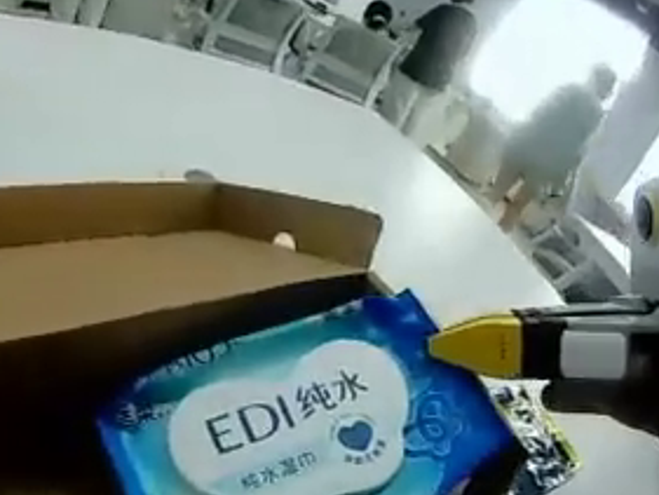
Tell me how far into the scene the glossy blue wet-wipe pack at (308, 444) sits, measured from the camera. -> 0.191 m.
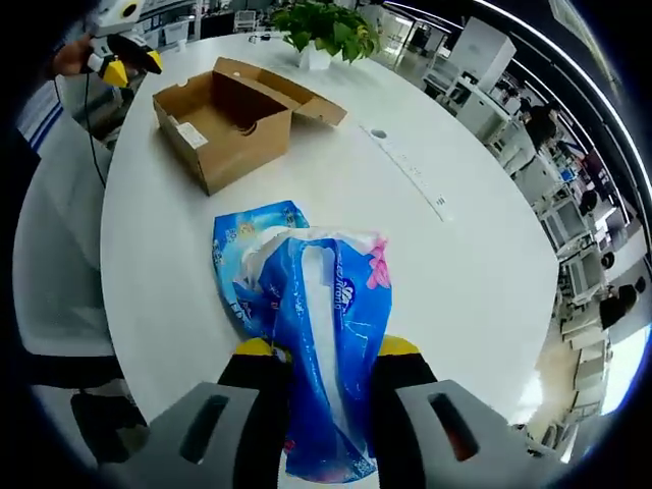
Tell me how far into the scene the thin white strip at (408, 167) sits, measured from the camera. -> 0.409 m.
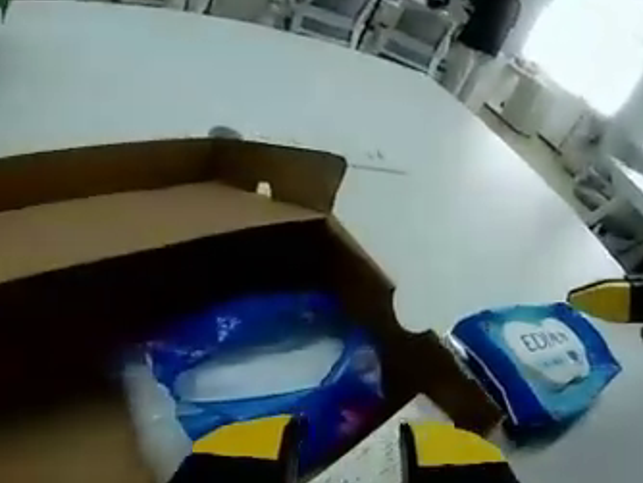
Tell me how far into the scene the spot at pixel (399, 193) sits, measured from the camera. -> 0.491 m.
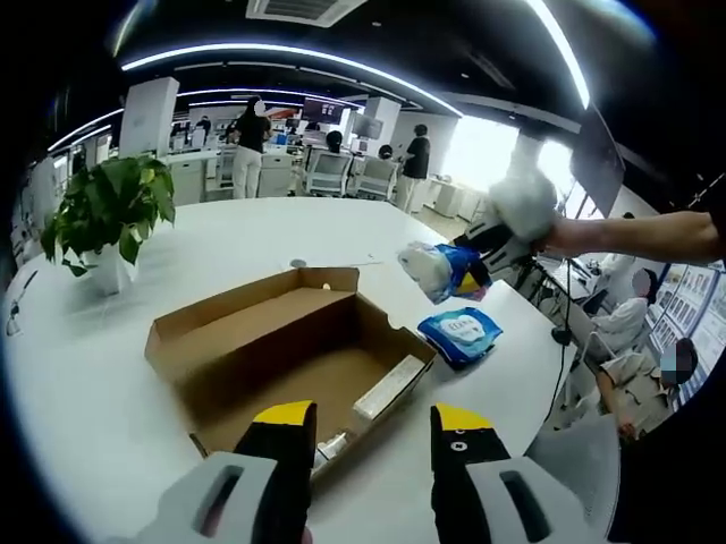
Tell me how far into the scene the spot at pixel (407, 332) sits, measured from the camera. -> 0.322 m.
